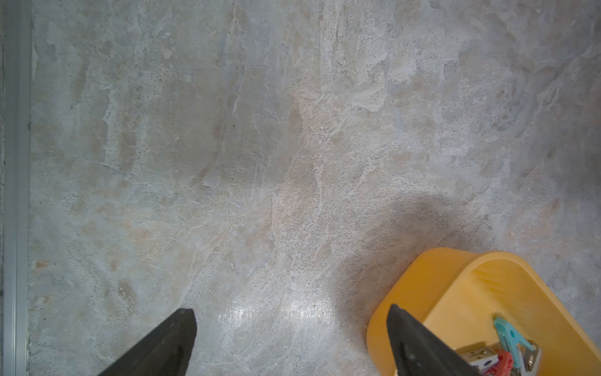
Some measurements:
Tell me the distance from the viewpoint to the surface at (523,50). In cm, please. 24.4 cm
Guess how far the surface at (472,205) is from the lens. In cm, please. 24.0 cm
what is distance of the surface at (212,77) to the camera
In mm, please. 190 mm
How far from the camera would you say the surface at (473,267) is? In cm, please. 16.6 cm
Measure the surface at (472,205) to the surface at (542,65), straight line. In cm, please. 18.0 cm
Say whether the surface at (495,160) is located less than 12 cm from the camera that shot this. No
